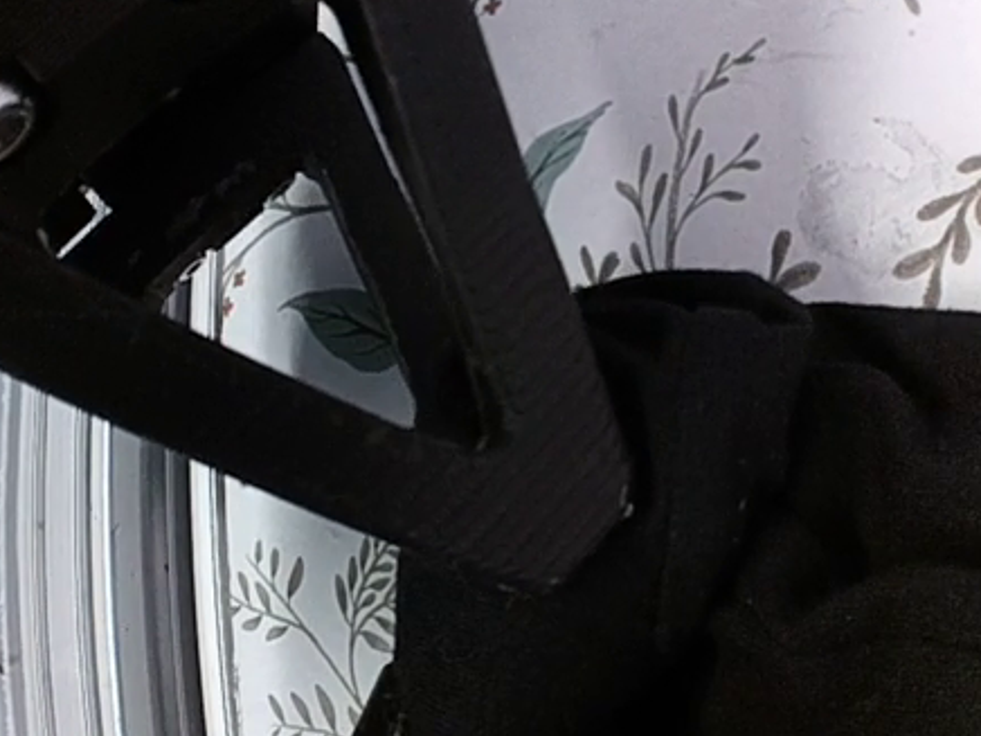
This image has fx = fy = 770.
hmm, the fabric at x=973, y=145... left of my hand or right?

Should be right.

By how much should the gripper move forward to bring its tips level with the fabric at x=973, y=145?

It's 1.0 in.

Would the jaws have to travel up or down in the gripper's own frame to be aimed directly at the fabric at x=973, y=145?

Go up.

